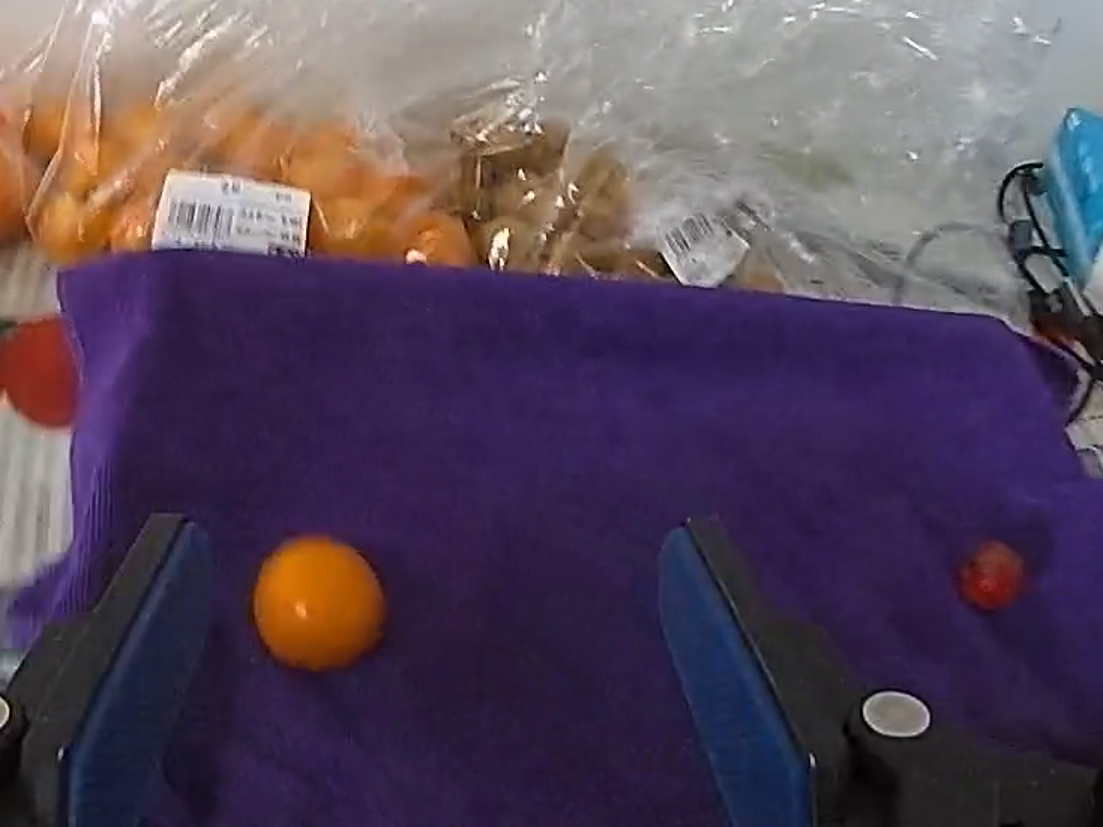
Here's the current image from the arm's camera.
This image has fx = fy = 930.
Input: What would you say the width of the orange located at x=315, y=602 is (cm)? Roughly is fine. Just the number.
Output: 3
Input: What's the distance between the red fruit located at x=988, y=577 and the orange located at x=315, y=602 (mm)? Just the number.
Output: 217
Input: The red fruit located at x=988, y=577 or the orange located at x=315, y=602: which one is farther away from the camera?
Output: red fruit
